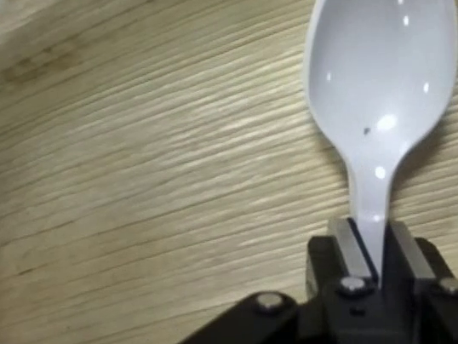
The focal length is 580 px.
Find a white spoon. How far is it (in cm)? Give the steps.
Location: (384, 44)
Edge pixels: (304, 71), (442, 115)
Size in the image = sqrt((442 - 304)^2 + (115 - 71)^2) = 145 px
True size: about 3.8 cm
Depth = focal length * true size / size in the image = 580 * 3.8 / 145 = 15.2 cm
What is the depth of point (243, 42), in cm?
15.3
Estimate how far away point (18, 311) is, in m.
0.168
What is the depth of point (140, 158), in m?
0.163
